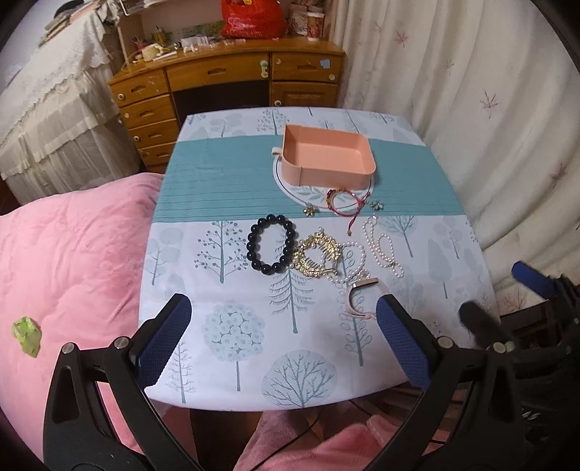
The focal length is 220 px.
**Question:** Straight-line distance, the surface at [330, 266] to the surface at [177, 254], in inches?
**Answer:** Estimated: 9.8 inches.

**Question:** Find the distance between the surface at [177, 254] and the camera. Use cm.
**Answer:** Estimated at 33.8 centimetres.

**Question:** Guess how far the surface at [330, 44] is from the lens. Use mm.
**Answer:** About 878 millimetres.

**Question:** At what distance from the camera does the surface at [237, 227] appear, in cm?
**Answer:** Somewhere near 36.8 centimetres.

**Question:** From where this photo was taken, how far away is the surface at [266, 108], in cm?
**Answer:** Looks like 56.5 centimetres.

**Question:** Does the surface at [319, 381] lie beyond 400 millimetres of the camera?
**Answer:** No.

